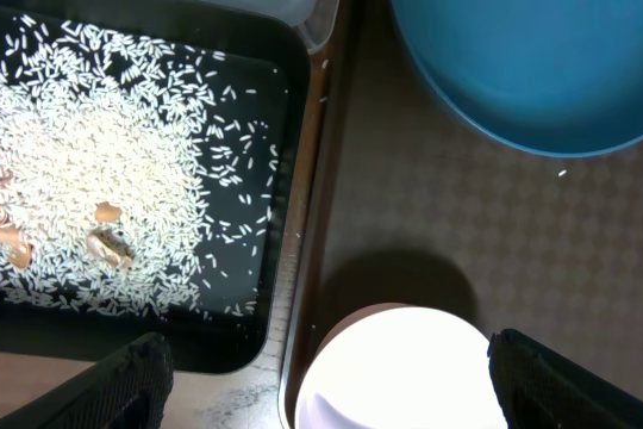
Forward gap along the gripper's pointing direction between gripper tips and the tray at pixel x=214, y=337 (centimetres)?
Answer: roughly 10.8cm
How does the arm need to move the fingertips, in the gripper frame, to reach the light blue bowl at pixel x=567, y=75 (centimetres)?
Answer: right by 15.7cm, up by 4.4cm and forward by 19.6cm
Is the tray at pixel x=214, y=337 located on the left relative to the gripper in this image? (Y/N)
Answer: Y
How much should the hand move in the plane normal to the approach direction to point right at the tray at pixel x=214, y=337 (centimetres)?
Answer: left by 6.9cm and down by 9.9cm
